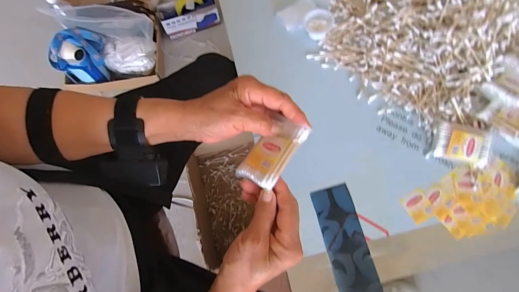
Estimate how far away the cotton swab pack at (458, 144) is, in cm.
43.3
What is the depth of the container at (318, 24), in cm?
50.6
